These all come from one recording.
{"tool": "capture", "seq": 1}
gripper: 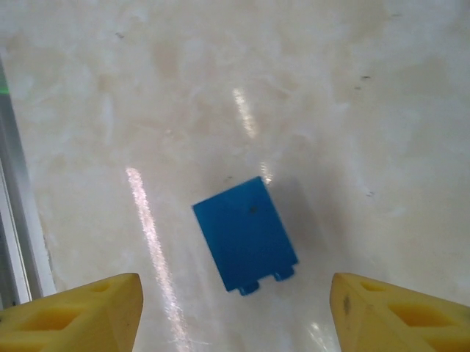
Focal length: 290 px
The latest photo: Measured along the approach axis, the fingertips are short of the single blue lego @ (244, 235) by 2.6 centimeters.
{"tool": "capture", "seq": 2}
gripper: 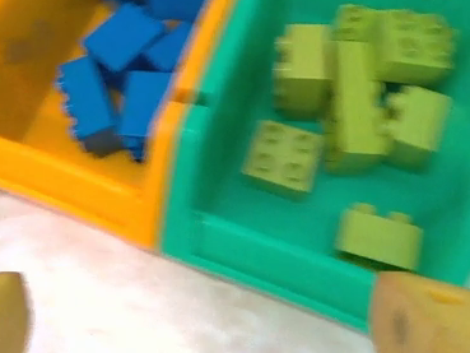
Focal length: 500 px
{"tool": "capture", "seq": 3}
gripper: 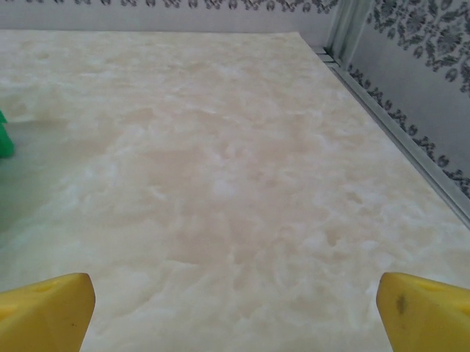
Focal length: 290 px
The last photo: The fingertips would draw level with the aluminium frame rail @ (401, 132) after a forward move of 30.2 centimeters.
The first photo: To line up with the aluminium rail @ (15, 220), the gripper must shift left.
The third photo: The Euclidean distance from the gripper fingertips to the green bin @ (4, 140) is 23.2 centimeters.
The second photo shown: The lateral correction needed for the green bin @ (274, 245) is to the right.
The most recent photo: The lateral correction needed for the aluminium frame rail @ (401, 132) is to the right.
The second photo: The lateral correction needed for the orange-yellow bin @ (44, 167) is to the left.
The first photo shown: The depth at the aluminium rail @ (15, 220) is 16.2 centimeters.
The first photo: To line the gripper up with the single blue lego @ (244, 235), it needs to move 0.3 centimeters to the right.
